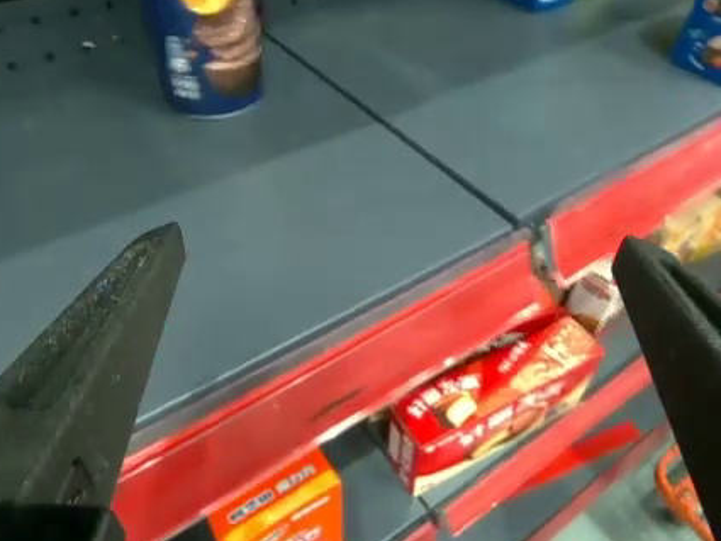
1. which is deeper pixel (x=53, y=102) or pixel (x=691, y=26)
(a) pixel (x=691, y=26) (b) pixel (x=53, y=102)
(a) pixel (x=691, y=26)
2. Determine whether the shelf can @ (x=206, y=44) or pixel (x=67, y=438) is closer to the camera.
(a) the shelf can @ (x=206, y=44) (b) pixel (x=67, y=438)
(b) pixel (x=67, y=438)
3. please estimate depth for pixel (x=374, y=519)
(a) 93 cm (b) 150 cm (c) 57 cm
(c) 57 cm
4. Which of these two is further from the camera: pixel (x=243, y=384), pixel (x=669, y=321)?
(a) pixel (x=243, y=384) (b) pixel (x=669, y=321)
(a) pixel (x=243, y=384)
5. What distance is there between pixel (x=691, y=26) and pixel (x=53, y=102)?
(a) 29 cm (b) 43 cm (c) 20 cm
(b) 43 cm
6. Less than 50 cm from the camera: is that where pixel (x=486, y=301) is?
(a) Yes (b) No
(a) Yes
